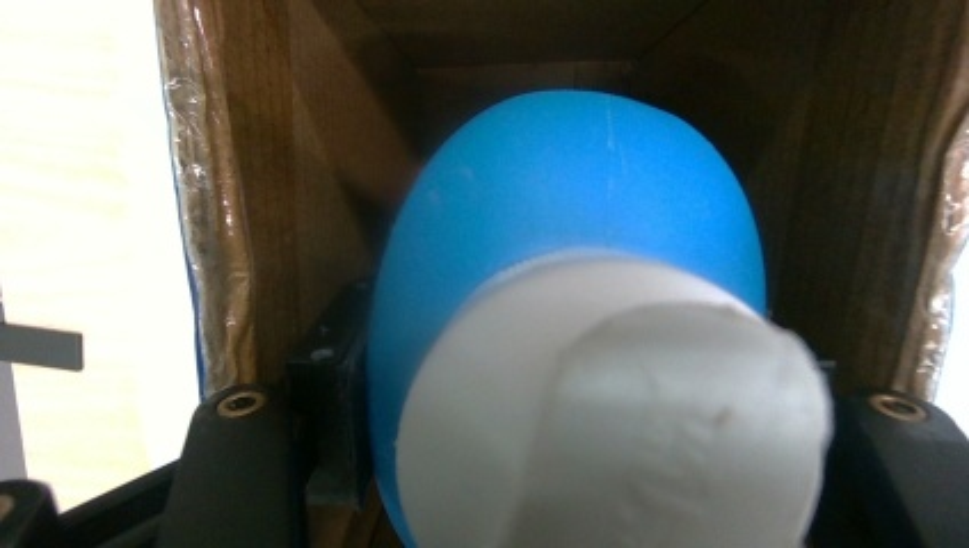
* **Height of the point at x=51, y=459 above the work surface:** 0.0 cm.
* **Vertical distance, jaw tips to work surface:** 12.4 cm.
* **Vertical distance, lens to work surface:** 23.4 cm.
